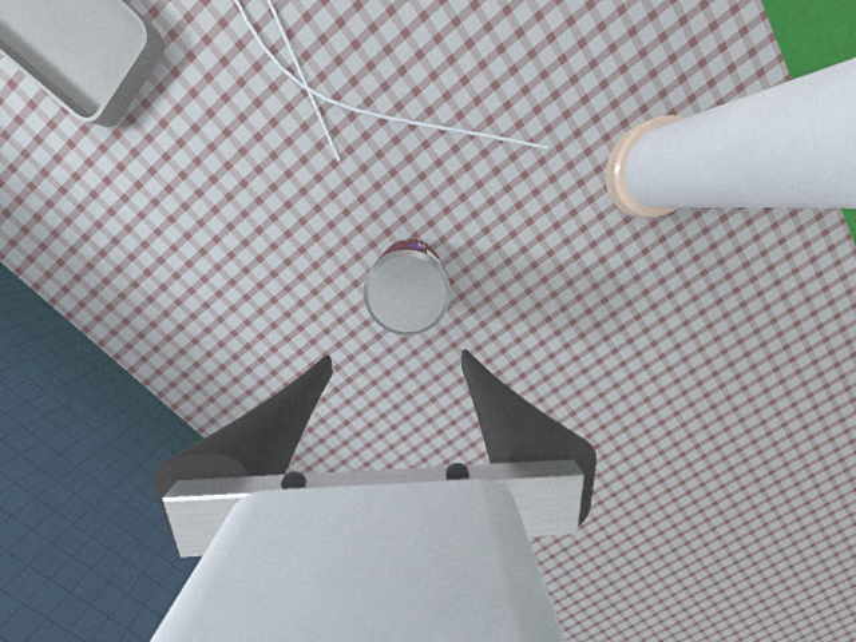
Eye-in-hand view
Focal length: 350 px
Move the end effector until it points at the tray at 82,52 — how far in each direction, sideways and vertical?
Left by 28.3 centimetres, up by 20.0 centimetres
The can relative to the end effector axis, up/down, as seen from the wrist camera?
Up by 1.1 centimetres
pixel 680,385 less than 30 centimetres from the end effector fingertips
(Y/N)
N
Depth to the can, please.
About 25.8 centimetres
